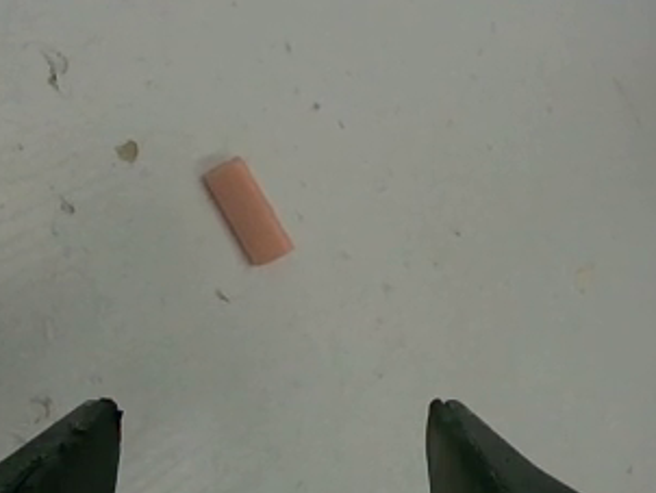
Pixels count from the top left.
closest to lens, the surface at (515, 400) or the surface at (561, 92) ... the surface at (515, 400)
camera range to the surface at (27, 213) ... 20.4 cm
the surface at (437, 131) distance from lens ... 31.1 cm
